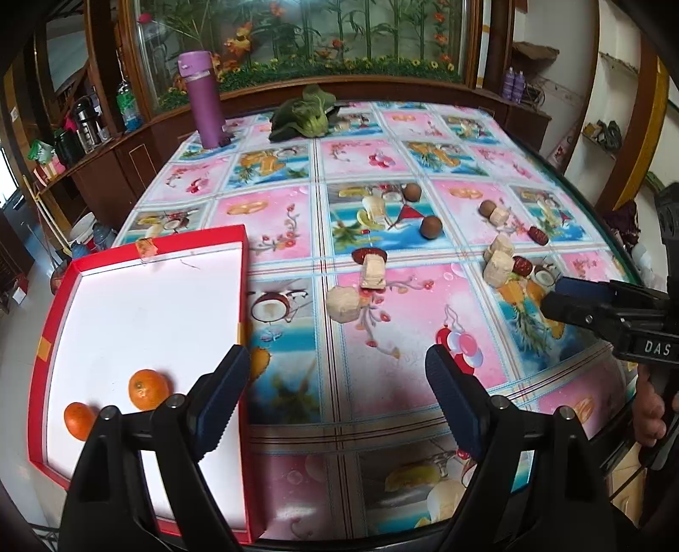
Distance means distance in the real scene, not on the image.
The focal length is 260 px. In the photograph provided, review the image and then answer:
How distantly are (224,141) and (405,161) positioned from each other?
35.6 centimetres

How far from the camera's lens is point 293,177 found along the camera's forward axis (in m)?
0.34

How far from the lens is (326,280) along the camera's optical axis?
0.754ft

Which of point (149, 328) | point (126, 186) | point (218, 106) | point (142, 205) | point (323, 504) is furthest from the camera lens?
point (126, 186)

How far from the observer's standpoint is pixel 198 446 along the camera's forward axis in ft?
0.19

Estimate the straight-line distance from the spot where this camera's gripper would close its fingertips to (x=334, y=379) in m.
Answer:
0.06

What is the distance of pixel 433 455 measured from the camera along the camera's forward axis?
0.439 ft

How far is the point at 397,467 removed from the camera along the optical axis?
0.432 feet

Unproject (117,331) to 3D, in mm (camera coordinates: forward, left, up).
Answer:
(183, 212, -50)

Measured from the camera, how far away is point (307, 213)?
11.38 inches

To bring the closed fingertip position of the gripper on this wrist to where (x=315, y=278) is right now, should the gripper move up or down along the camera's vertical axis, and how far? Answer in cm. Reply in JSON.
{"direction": "up", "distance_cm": 3.6}

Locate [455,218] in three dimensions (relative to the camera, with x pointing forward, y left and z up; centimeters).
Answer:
(28.1, -14.1, 7.3)

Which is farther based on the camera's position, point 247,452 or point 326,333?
point 326,333

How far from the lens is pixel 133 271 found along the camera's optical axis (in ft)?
0.76

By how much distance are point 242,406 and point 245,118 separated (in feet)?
2.15

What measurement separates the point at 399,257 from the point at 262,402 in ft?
0.57

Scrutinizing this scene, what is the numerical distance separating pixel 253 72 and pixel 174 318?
1326 mm

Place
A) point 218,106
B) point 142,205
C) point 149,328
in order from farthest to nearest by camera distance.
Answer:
point 218,106 > point 142,205 > point 149,328

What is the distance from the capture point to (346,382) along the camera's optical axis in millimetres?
173

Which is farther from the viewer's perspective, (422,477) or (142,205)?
(142,205)

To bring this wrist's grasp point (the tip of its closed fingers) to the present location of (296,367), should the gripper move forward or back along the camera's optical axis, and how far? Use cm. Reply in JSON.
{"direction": "forward", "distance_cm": 5.0}

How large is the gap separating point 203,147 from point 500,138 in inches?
26.58

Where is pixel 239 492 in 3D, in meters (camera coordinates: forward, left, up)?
(0.118, 0.063, -0.138)

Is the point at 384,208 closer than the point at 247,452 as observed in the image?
No

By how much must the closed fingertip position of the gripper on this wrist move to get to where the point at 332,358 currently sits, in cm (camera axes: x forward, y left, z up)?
(5.5, 0.2, -2.3)

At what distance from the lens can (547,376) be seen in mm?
156

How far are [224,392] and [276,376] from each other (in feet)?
0.32
